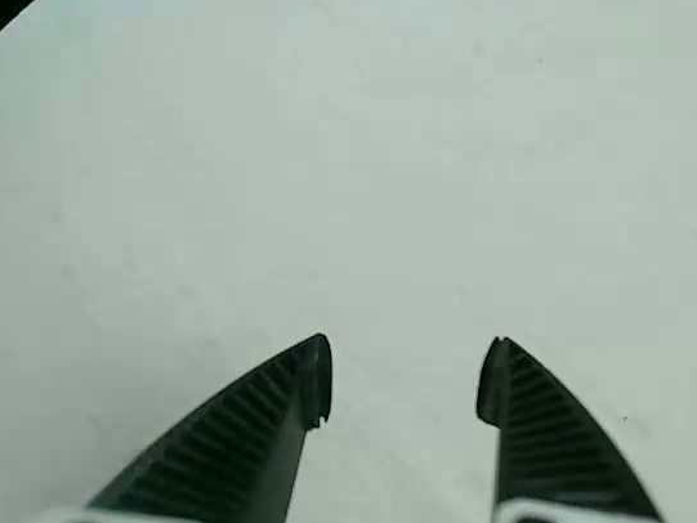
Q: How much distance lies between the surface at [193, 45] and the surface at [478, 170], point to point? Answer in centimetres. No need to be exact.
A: 18 cm.
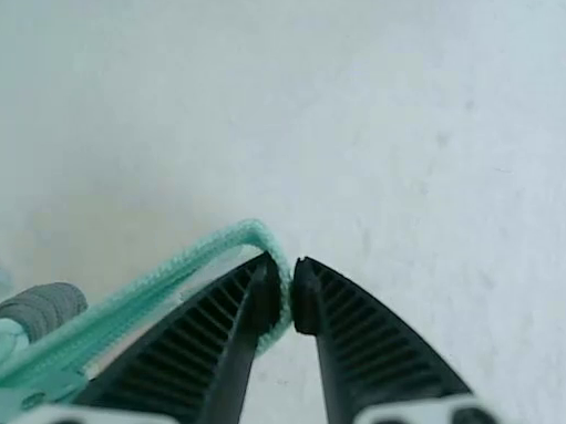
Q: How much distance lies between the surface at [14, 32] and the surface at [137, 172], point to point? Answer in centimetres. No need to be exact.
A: 16 cm.
